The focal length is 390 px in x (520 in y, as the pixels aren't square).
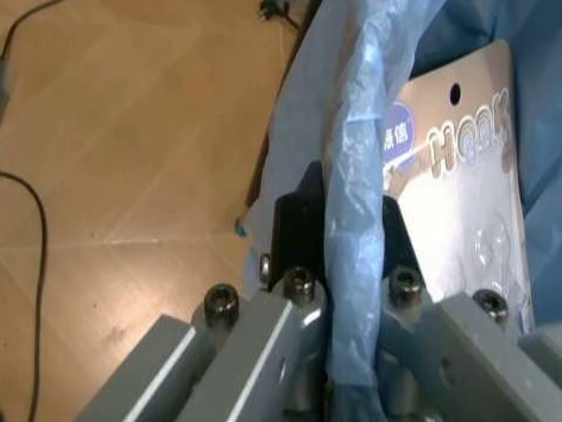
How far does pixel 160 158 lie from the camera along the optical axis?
2.763 feet

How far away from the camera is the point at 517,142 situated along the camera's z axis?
207mm

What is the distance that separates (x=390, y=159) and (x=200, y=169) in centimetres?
72.5

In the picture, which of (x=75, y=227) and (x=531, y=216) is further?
(x=75, y=227)

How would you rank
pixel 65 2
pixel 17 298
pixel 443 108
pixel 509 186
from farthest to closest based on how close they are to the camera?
pixel 65 2 > pixel 17 298 > pixel 509 186 > pixel 443 108

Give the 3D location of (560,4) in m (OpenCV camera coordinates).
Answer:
(0.133, -0.074, 0.172)

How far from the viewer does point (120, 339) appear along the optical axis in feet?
2.450

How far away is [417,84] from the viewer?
16.9 cm

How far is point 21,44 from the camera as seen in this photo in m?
0.843

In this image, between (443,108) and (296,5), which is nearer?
(443,108)

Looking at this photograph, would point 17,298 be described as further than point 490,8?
Yes

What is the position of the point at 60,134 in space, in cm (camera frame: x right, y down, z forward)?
(-46.0, -12.0, 81.3)

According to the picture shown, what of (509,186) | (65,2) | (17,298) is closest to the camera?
(509,186)

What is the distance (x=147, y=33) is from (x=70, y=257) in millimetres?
417

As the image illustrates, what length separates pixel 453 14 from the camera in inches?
7.38

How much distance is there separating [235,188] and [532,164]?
0.697 metres

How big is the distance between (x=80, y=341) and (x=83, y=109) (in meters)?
0.363

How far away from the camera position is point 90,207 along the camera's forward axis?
0.791 meters

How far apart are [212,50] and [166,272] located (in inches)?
16.35

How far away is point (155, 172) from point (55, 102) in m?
0.239

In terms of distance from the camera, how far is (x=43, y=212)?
77.1 cm

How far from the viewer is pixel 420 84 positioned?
0.555 feet

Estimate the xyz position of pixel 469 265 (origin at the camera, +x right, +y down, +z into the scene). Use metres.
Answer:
(0.098, 0.021, 0.195)
